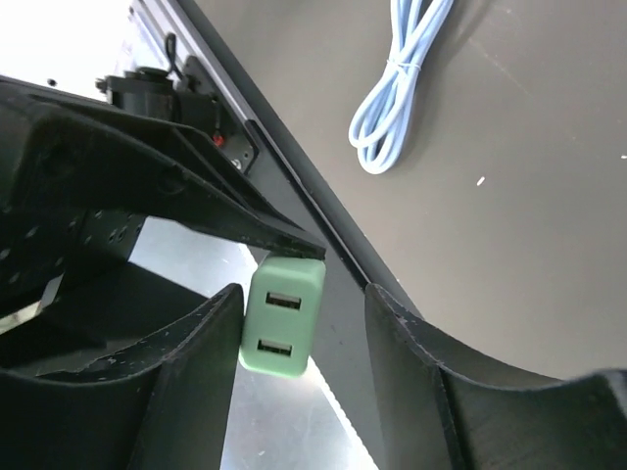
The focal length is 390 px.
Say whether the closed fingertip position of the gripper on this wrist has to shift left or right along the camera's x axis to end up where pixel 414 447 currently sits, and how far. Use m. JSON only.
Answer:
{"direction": "right", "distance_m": 0.024}

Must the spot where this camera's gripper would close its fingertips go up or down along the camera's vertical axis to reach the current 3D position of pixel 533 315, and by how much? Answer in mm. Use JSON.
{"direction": "down", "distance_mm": 39}

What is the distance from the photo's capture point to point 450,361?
0.076 m

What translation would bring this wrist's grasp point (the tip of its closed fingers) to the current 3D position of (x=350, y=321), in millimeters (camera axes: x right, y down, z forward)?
(43, 68, 259)

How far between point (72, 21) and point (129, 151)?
0.701m

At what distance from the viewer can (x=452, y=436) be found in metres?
0.057

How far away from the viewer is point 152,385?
0.202 ft

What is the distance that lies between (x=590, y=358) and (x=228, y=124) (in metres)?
0.444

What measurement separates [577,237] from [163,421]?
0.291 meters

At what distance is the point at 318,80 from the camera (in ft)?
1.305

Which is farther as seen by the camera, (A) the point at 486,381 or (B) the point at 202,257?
(B) the point at 202,257

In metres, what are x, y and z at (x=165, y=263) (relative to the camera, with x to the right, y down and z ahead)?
(-0.263, 0.045, 0.680)

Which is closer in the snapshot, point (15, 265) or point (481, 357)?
point (481, 357)

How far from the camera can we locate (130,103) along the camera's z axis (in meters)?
0.399

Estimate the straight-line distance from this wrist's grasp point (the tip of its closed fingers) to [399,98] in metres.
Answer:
0.215

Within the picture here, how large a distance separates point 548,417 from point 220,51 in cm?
56.0

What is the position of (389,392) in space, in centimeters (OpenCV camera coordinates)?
(1.9, 3.9, 9.8)

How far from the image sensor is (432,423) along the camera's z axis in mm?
64

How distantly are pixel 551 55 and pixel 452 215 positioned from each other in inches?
5.19

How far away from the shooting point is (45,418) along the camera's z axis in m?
0.041

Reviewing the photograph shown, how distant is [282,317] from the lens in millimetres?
136

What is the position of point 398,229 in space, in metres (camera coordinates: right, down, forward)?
(0.079, -0.008, 0.359)

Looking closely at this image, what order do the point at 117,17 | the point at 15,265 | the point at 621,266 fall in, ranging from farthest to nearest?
the point at 117,17, the point at 621,266, the point at 15,265

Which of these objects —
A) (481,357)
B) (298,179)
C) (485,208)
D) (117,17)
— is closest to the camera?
(481,357)

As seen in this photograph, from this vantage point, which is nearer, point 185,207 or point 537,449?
point 537,449

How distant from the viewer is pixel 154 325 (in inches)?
5.58
